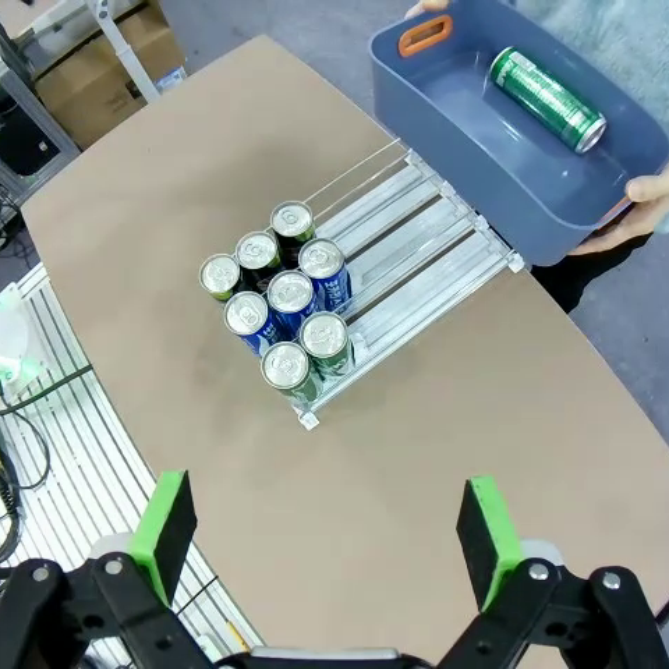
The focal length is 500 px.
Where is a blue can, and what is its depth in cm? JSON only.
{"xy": [250, 319], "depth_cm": 55.6}
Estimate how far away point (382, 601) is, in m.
0.587
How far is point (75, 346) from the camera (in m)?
0.879
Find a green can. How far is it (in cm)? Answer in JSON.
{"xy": [562, 112], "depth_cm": 49.2}
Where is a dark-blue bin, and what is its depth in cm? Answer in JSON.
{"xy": [445, 87], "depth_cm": 57.7}
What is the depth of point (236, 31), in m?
2.030
